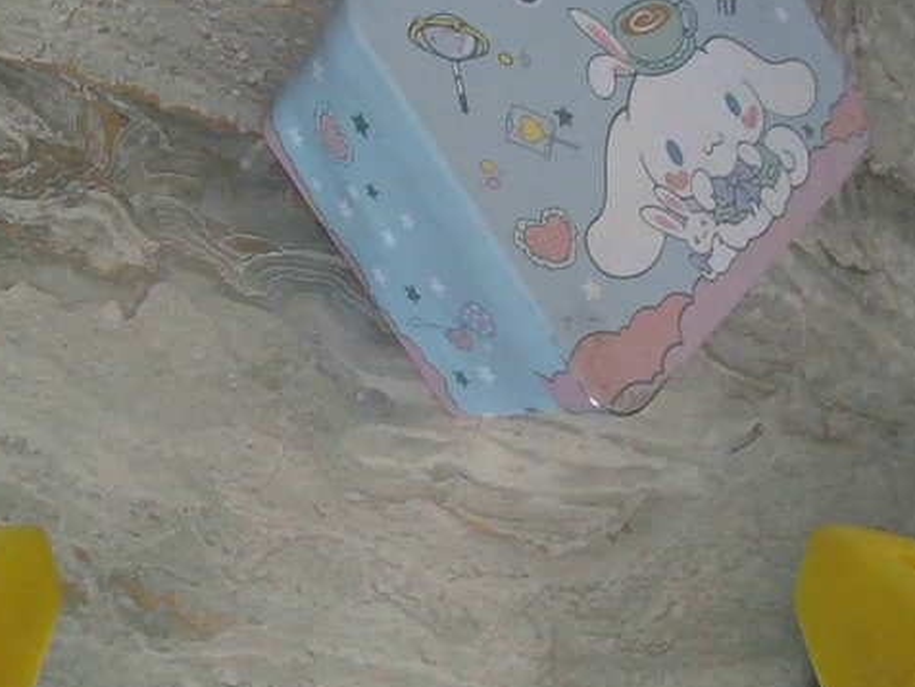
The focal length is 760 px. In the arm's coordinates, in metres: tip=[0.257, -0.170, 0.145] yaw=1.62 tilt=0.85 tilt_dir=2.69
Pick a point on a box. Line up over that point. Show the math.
Box: at (560, 151)
Going straight down, the gripper lands at: (194, 528)
Gap right in the picture ~ 0.069 m
Gap up in the picture ~ 0.095 m
Picture right, in the arm's axes = (cos(yaw), sin(yaw)) = (cos(1.62), sin(1.62)) = (-0.049, 0.999)
Picture up, in the arm's axes = (-sin(yaw), cos(yaw)) = (-0.999, -0.049)
Move = gap right * picture right + gap up * picture up = 0.069 * (-0.049, 0.999) + 0.095 * (-0.999, -0.049) = (-0.098, 0.064) m
Target = tip + move = (0.257, -0.170) + (-0.098, 0.064) = (0.159, -0.106) m
Distance to move = sqrt((-0.098)**2 + 0.064**2) = 0.117 m
Lined up to begin with (within 0.02 m)? 0.117 >= 0.02, so no
